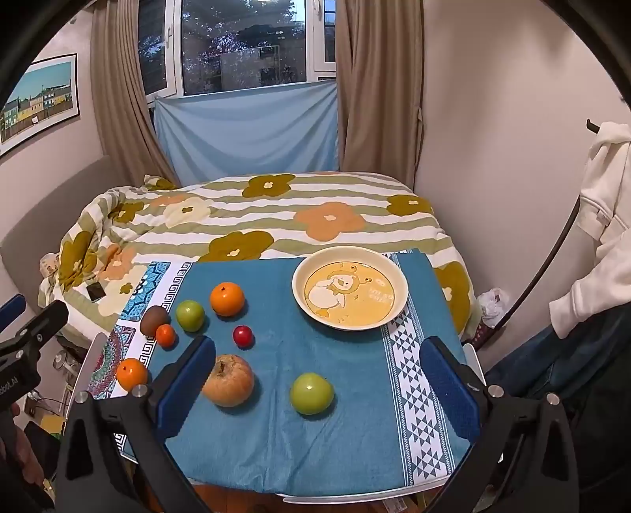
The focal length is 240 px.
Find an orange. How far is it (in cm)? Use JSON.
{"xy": [226, 296], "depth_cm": 37.4}
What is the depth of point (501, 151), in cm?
63.6
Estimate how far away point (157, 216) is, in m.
1.021
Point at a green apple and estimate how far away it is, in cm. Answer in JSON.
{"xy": [312, 394], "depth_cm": 25.4}
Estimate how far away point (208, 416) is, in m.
0.264
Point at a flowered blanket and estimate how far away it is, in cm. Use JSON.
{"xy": [270, 216], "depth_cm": 99.4}
